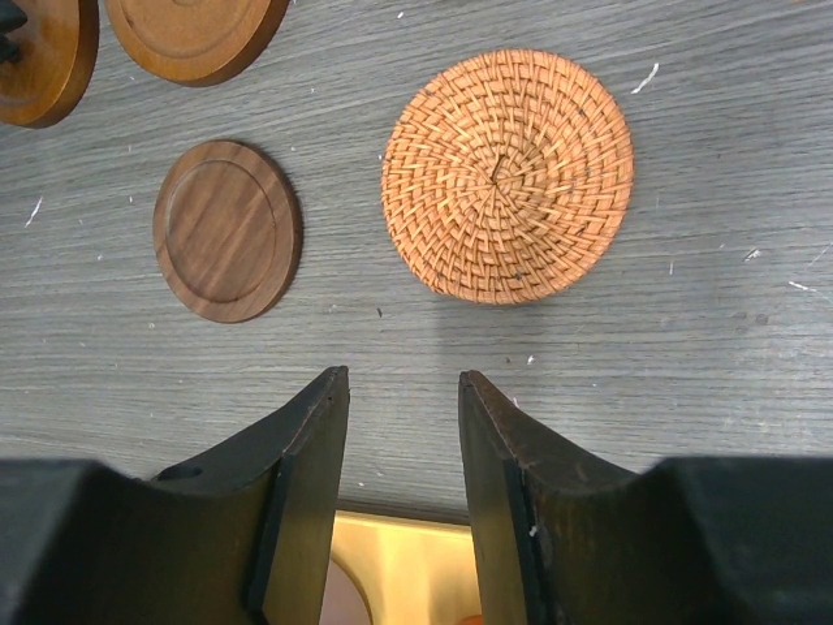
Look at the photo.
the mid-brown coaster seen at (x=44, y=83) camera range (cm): 28.0
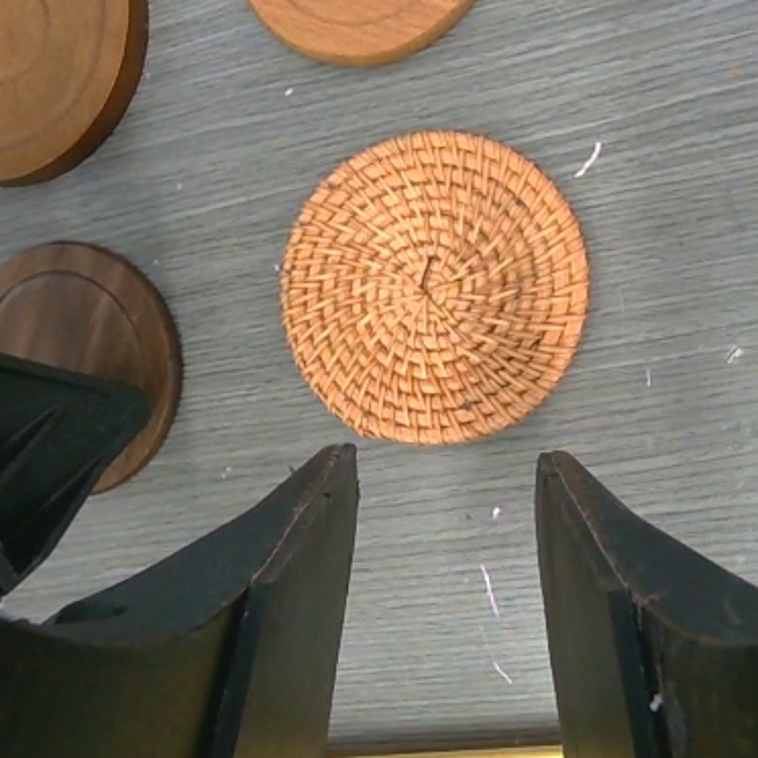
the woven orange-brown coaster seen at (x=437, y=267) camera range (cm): 24.7
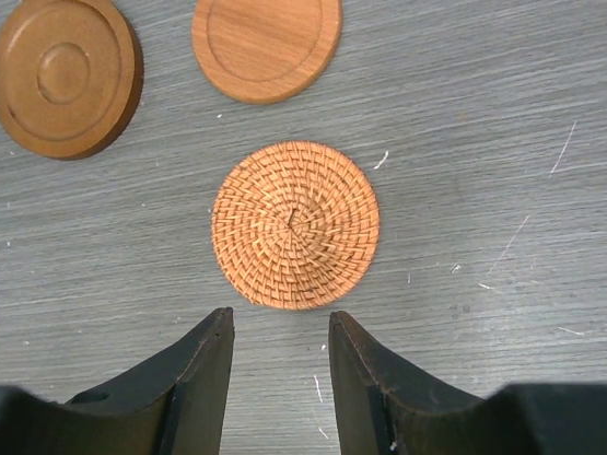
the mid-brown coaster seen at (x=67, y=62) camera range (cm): 27.7
